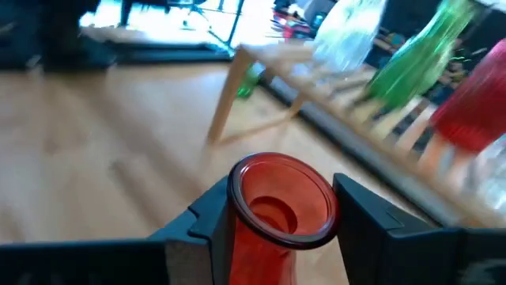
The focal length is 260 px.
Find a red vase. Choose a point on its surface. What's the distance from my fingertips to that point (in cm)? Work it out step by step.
Where the fingertips would meet: pixel (282, 186), depth ≈ 10.9 cm
Red vase: pixel (283, 208), depth ≈ 9.9 cm
Forward = object depth - fingertip depth = 9.9 - 10.9 = -1.0 cm
Right of the fingertips ≈ -0.1 cm
Down from the fingertips ≈ 0.7 cm
Total distance = sqrt(forward^2 + right^2 + down^2) = sqrt((-1.0)^2 + (-0.1)^2 + 0.7^2) = 1.2 cm
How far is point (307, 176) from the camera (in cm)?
10.4
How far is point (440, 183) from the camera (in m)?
0.222
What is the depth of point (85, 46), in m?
0.434
